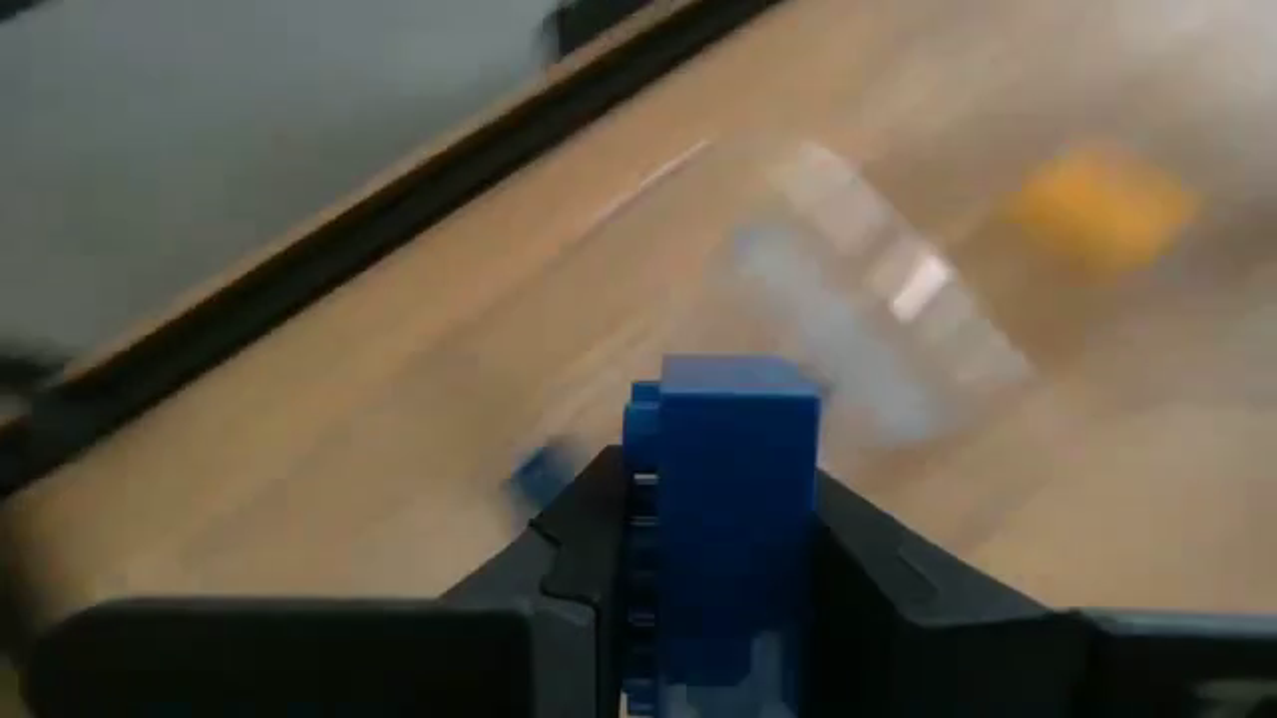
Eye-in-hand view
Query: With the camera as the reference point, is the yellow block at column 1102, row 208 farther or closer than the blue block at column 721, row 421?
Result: farther
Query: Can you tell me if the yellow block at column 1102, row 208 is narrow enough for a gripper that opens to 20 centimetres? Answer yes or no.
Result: Yes
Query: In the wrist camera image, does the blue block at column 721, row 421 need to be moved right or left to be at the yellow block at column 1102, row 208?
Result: right
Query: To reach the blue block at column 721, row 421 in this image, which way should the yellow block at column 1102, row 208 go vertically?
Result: down
